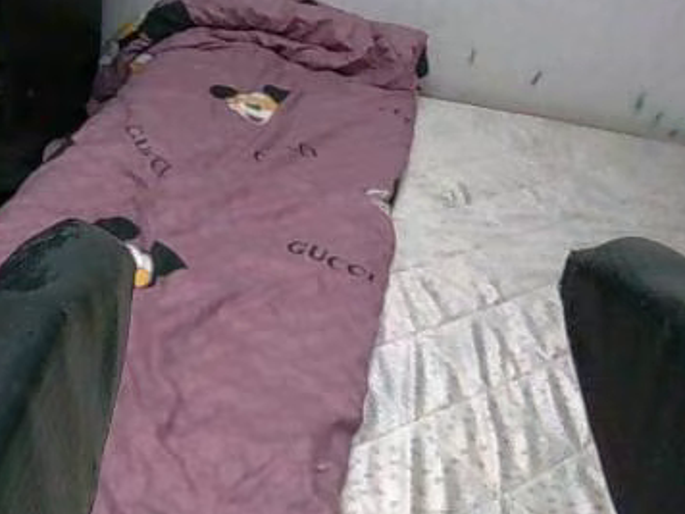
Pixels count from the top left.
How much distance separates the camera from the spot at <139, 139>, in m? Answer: around 0.986 m
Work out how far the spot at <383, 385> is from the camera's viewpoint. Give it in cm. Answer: around 71.5 cm
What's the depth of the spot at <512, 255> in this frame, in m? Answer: around 0.965 m
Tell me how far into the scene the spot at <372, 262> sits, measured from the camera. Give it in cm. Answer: around 85.5 cm
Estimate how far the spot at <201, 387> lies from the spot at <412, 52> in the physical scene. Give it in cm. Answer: around 82.1 cm
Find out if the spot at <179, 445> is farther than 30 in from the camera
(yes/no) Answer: no
